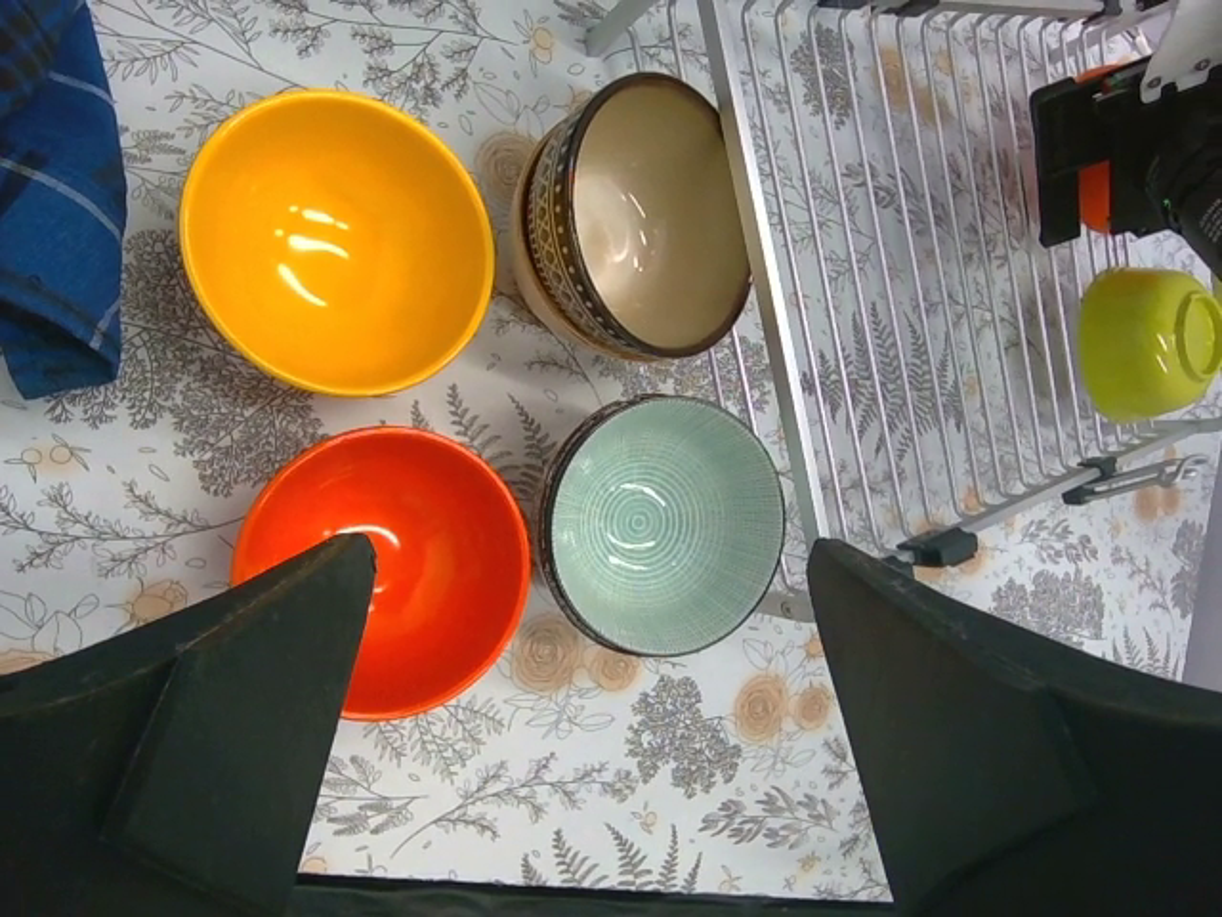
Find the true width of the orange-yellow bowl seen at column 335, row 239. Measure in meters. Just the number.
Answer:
0.110
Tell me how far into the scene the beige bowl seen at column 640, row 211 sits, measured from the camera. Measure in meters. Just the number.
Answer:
0.346
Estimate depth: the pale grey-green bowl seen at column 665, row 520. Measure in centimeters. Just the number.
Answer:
34.9
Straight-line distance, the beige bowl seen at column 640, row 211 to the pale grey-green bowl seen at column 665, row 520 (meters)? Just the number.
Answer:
0.144
